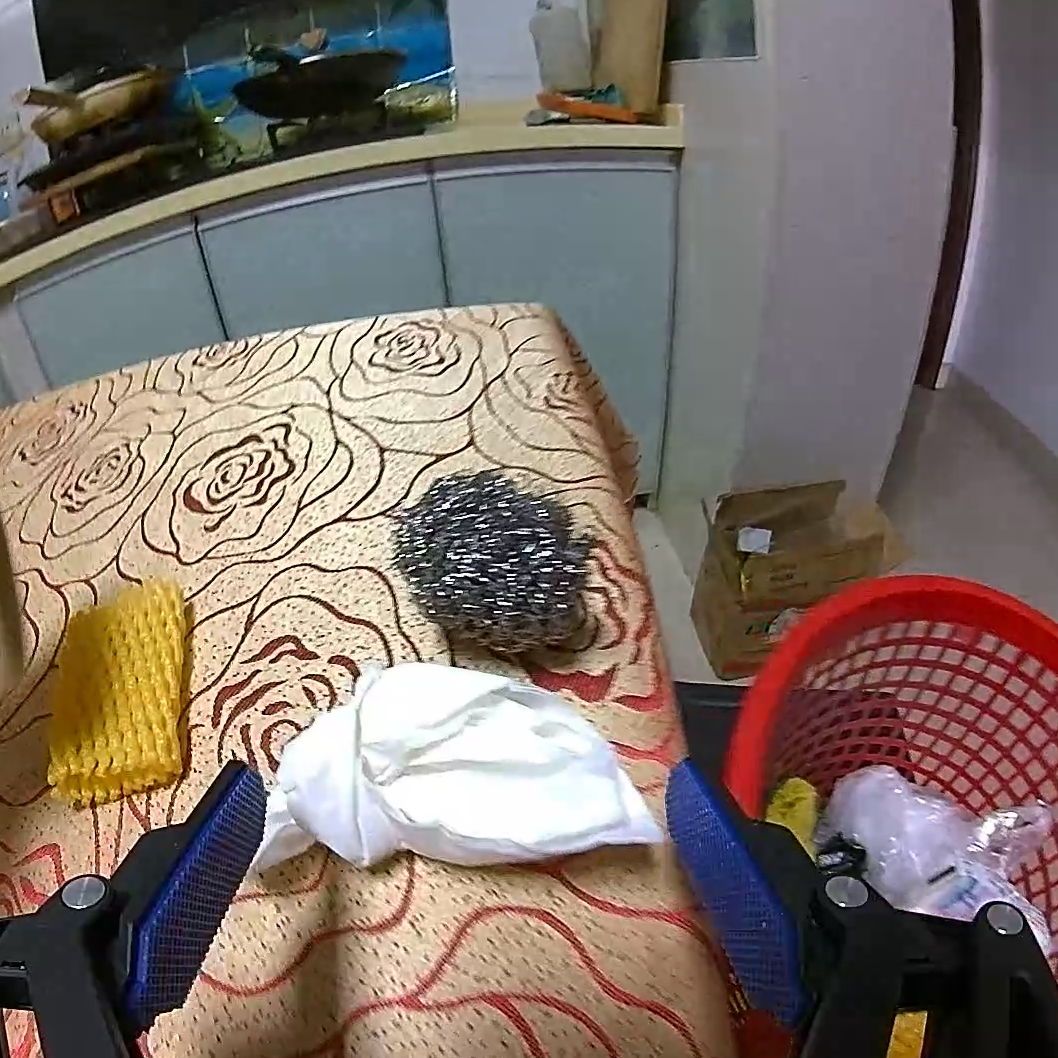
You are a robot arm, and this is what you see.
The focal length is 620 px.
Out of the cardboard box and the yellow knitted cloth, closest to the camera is the yellow knitted cloth.
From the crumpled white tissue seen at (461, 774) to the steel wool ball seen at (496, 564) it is 5.5 cm.
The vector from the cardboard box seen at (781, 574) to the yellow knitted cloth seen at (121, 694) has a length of 85.1 cm.
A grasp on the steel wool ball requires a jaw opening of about 5.3 cm.
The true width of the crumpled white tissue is 4.5 cm.
